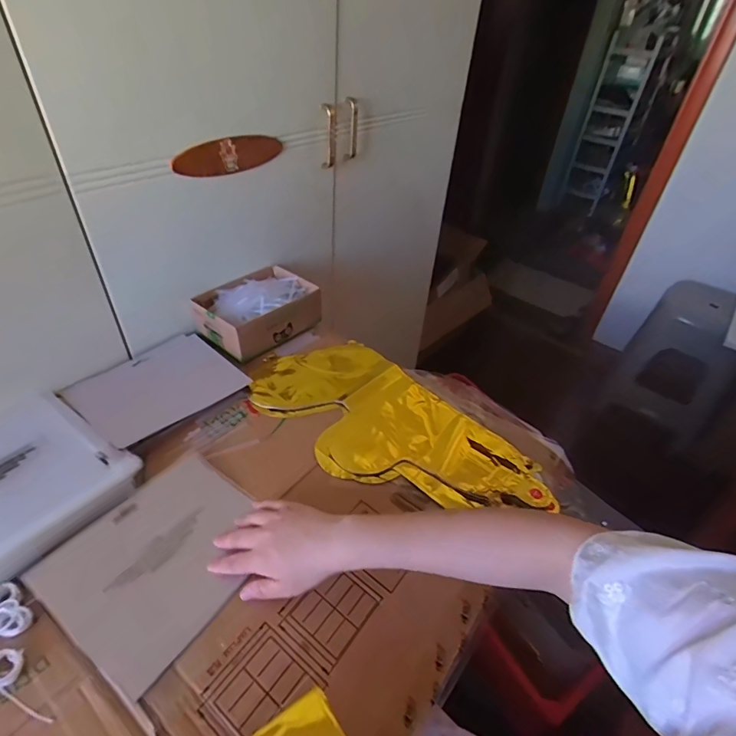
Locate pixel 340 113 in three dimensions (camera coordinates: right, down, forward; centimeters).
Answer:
(-5.0, -46.8, 80.3)

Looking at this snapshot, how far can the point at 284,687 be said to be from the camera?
0.386 metres

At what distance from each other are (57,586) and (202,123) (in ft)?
2.605

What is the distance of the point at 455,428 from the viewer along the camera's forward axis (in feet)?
2.076

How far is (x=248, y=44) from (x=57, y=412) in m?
0.675

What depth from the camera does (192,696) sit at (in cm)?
37.4

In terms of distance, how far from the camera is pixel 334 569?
40.4cm

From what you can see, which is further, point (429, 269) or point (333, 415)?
point (429, 269)

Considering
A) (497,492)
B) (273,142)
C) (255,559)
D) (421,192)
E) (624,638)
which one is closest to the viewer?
(624,638)

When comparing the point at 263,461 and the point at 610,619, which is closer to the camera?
the point at 610,619

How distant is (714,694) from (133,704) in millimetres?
420

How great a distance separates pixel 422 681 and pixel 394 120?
1216 mm

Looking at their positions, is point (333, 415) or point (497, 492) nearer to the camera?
point (497, 492)

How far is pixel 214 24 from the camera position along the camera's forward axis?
2.448 feet

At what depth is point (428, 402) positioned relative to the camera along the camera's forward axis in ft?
2.199

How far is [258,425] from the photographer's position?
61.5 centimetres

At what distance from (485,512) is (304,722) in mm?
218

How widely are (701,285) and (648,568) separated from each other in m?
2.392

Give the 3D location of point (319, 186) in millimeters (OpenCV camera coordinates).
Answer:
(-96, -356, 857)

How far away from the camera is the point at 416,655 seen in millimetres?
416

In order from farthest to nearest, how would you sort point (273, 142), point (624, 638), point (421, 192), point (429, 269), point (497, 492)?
1. point (429, 269)
2. point (421, 192)
3. point (273, 142)
4. point (497, 492)
5. point (624, 638)

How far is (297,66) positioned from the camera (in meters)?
0.756

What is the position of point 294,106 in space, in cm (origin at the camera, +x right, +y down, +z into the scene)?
(-13.4, -47.8, 79.6)
